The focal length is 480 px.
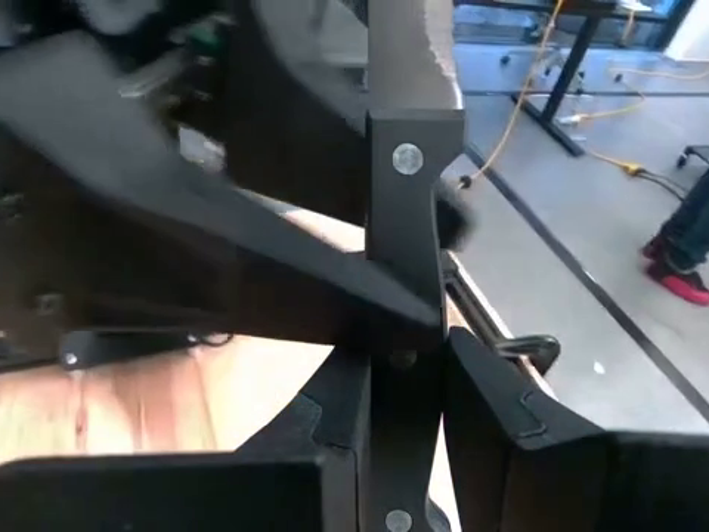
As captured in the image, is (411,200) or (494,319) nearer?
(411,200)

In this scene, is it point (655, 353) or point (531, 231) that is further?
point (531, 231)

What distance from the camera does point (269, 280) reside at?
0.088m

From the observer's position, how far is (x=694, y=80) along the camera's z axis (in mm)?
4066

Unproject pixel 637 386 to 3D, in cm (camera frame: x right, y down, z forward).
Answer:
(99.6, 42.4, 167.5)

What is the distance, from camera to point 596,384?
1.652m

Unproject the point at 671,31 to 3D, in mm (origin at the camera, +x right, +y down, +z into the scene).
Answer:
(2711, -2006, 4061)

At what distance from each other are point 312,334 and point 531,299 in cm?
195.8

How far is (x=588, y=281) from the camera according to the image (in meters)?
2.054

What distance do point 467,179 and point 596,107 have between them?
5.373 ft

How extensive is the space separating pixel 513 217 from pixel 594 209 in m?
0.517

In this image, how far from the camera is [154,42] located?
112 millimetres

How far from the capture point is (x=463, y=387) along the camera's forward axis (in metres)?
0.077

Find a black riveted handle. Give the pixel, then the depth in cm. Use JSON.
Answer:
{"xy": [402, 222], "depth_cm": 9.3}

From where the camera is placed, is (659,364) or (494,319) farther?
(659,364)

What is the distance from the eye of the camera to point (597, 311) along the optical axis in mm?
1923

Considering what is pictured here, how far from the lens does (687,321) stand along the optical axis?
1962 mm

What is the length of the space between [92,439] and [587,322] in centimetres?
184.6
